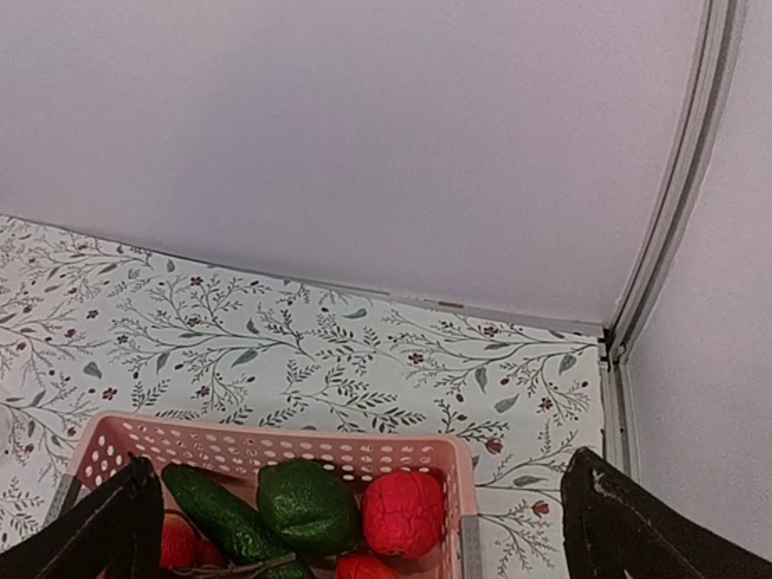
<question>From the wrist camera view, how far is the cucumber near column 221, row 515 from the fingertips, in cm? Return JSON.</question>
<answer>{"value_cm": 27.3}</answer>
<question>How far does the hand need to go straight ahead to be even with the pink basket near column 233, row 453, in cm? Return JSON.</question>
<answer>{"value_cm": 17.3}</answer>
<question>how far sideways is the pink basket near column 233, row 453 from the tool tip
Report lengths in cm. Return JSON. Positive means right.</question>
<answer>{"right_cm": -9.5}</answer>
